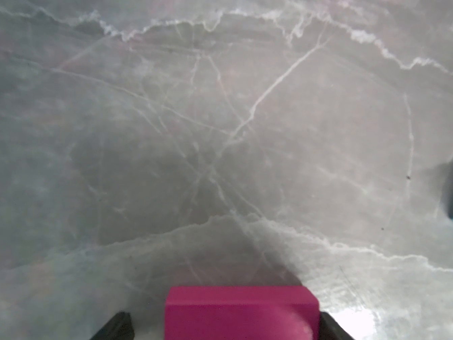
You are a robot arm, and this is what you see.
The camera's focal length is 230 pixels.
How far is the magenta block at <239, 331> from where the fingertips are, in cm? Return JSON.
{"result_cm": 1.3}
